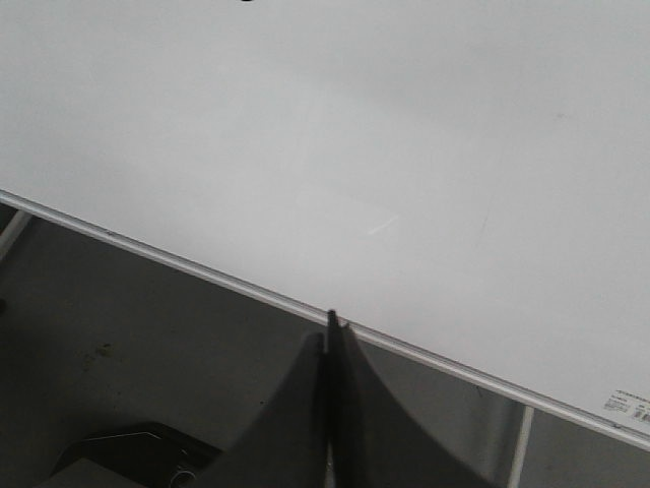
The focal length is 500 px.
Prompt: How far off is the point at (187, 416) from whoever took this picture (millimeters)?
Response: Approximately 1107 mm.

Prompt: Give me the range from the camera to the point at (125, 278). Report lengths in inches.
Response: Estimated at 48.9 in.

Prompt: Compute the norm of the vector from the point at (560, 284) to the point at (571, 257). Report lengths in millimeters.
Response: It's about 25 mm.

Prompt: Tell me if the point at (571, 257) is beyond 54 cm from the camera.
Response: No

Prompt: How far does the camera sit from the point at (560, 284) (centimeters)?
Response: 39.3 cm.

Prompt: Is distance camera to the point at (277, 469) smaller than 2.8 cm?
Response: No

